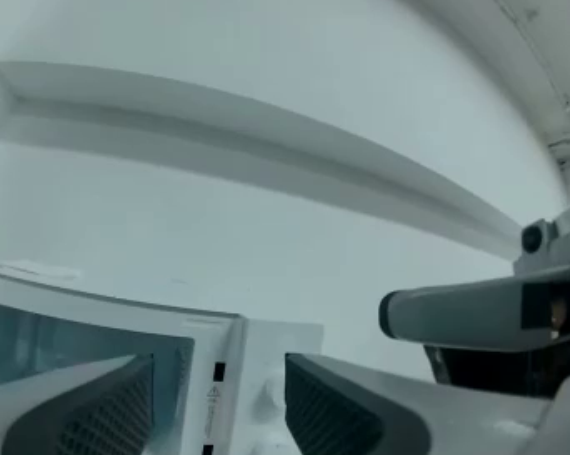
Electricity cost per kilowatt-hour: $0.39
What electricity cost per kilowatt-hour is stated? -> $0.39 per kilowatt-hour
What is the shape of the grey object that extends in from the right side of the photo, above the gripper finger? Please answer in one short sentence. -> It is roughly cylindrical, with a dark band at its end.
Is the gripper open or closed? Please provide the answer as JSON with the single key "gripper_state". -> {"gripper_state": "open"}
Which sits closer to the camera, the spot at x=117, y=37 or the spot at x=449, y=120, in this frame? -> the spot at x=117, y=37
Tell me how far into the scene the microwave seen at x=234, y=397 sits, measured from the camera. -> 22.7 cm
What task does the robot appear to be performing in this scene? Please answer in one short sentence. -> The robot appears to be reaching toward a white appliance resembling a microwave, possibly to operate its door.
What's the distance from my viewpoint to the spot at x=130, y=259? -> 51.6 cm
